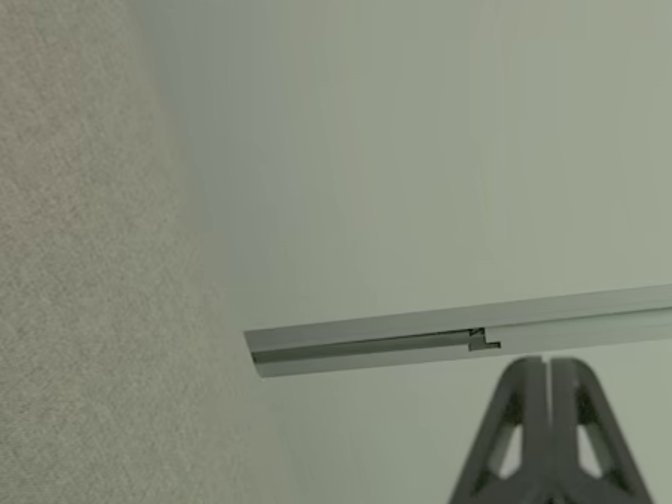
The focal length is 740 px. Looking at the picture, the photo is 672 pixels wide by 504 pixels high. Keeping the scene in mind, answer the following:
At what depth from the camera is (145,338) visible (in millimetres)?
343

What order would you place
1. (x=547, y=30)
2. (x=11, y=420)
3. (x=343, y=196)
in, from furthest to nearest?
1. (x=343, y=196)
2. (x=547, y=30)
3. (x=11, y=420)

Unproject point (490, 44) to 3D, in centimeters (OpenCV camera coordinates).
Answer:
(13.1, -18.0, 64.2)

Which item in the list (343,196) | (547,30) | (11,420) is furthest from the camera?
(343,196)

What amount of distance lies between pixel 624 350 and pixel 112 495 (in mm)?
600

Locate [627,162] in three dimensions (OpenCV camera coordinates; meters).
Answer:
(0.268, -0.090, 0.663)

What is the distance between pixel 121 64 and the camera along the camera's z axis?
37.9 cm

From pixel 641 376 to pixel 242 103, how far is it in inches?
19.06

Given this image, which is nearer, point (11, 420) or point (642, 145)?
point (11, 420)

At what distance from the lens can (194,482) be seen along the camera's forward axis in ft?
1.17

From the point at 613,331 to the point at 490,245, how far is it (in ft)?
0.56

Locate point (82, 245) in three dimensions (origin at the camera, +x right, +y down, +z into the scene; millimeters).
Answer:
(-89, -2, 311)

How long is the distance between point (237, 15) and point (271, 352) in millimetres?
335

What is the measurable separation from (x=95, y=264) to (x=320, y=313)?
478 mm

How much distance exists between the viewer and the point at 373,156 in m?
0.70

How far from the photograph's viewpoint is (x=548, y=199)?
69.3 centimetres

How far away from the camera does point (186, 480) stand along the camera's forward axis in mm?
352

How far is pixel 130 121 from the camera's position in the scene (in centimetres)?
37.7

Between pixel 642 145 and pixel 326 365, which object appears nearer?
pixel 642 145

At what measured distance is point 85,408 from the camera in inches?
11.37

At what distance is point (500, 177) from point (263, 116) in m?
0.21

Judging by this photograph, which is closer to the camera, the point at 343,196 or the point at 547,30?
the point at 547,30

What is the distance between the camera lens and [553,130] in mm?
663
